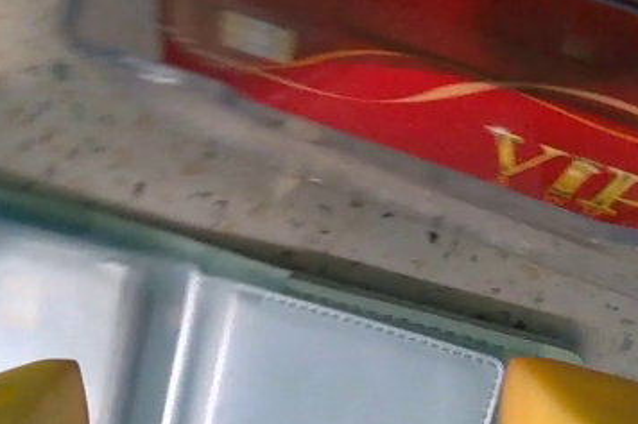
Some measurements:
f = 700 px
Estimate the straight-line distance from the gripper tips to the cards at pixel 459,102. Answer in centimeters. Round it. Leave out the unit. 5
